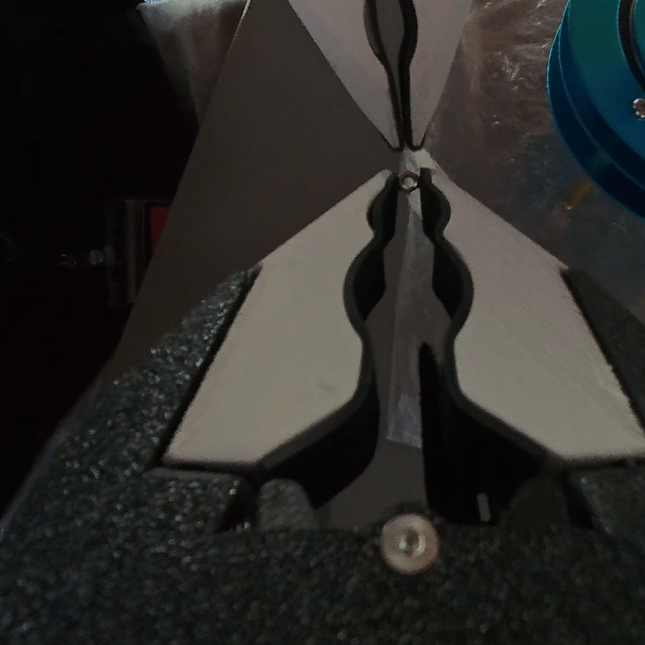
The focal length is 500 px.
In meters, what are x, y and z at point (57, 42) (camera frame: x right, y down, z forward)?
(-0.145, -0.158, 0.286)

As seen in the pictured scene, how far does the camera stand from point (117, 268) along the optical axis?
362 millimetres

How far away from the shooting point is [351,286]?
9.2cm

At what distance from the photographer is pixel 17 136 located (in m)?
0.277

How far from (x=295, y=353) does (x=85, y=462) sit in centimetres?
2.9

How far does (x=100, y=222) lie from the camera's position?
1.132ft

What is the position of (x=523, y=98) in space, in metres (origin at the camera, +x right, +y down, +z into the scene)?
(0.093, -0.103, 0.203)

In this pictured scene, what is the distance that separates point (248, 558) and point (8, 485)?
1.342ft

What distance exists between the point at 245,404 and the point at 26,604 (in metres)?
0.028

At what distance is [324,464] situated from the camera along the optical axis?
0.076m

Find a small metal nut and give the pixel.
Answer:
[408, 182]

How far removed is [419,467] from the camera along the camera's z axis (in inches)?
7.57

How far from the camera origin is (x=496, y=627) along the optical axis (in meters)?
0.050

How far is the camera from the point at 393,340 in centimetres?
20.1

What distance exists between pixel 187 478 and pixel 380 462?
0.135 m
